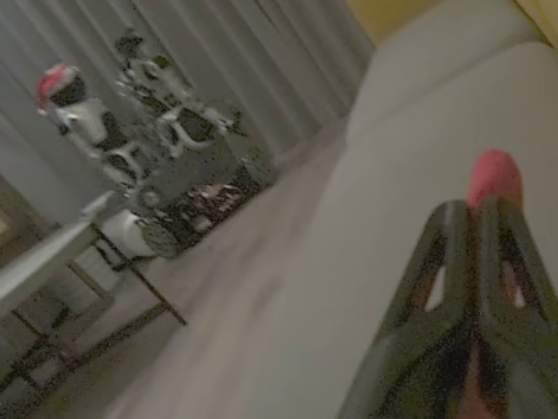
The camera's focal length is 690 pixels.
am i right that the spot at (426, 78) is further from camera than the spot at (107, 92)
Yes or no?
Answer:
no
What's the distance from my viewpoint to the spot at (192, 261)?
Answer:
That's 3.19 m.
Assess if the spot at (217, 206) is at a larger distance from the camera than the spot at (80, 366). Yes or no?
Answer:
yes
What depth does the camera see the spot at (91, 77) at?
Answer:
Maybe 4.07 m.
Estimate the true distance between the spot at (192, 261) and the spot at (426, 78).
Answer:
Approximately 1.77 m.
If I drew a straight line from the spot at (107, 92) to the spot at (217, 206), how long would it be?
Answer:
Around 1.08 m, point to point.
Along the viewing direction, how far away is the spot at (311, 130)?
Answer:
I'd estimate 3.91 m.
